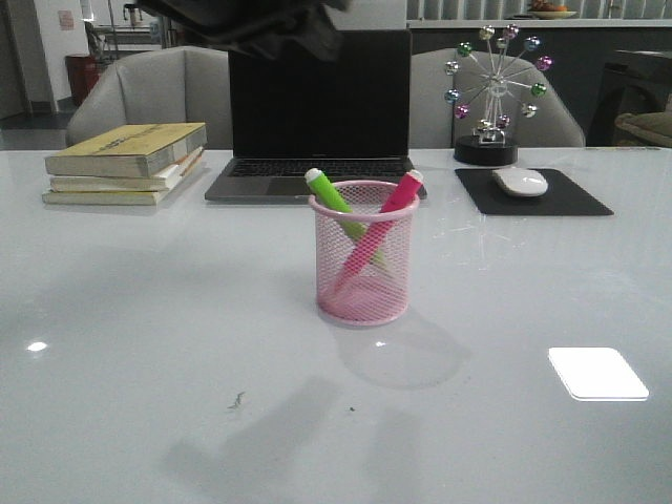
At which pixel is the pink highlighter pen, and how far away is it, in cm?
(397, 198), 41.4 cm
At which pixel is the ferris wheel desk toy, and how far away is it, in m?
(490, 68), 1.123 m
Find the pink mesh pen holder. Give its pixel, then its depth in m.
(364, 263), 0.401 m
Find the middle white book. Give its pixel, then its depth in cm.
(66, 184), 69.7 cm
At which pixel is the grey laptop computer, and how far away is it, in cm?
(337, 105), 86.6 cm
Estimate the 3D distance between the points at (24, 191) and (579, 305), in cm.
75.9
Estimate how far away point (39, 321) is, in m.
0.437
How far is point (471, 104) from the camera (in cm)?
112.6
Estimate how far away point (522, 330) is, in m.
0.424
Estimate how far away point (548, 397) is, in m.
0.347
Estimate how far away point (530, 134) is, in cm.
105.5
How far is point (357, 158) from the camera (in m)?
0.882
